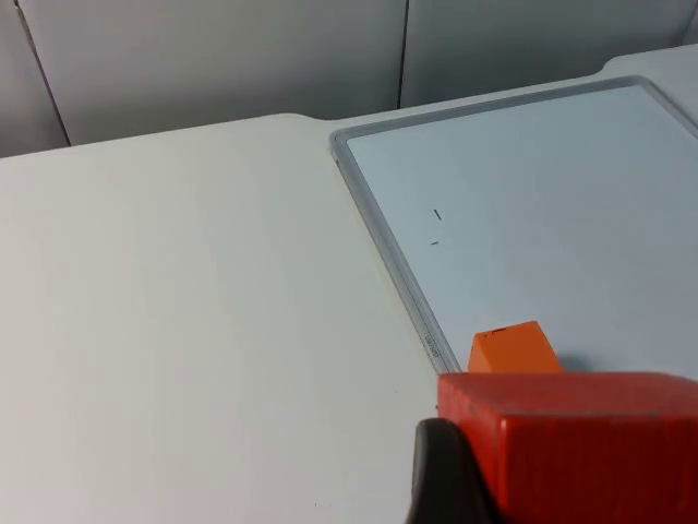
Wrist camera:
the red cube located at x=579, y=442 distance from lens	3.9 in
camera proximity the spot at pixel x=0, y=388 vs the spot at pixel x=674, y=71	the spot at pixel x=0, y=388
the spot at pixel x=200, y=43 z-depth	29.4 in
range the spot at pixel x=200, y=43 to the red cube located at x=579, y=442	28.9 in
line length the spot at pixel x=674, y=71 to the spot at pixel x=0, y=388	32.3 in
